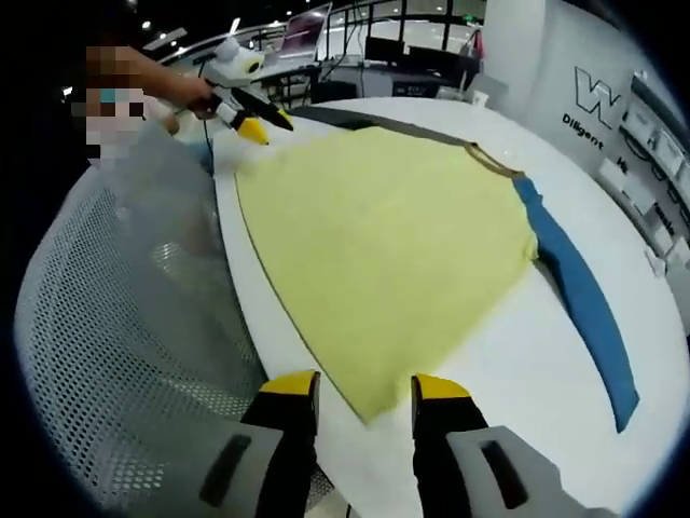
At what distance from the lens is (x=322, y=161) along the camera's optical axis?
0.302m

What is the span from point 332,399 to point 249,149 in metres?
0.419

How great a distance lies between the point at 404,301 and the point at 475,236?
119mm

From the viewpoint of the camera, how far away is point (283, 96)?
10.075ft

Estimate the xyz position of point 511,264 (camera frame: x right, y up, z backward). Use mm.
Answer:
(163, 6, -202)

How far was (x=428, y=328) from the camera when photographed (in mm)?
164

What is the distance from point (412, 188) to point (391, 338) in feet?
0.627

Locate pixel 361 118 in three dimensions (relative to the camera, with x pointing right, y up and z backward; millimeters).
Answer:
(9, 346, -435)

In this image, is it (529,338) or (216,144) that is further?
(216,144)

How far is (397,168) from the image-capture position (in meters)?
0.293

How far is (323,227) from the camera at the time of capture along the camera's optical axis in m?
0.223

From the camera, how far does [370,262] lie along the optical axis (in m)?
0.199

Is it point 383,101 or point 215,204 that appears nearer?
point 215,204

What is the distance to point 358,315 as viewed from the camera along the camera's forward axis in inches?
6.69

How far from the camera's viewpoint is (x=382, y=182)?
27.1cm

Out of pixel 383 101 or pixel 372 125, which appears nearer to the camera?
pixel 372 125

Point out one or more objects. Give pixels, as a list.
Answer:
- mesh panel (129,356)

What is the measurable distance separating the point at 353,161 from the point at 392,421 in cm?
31.2
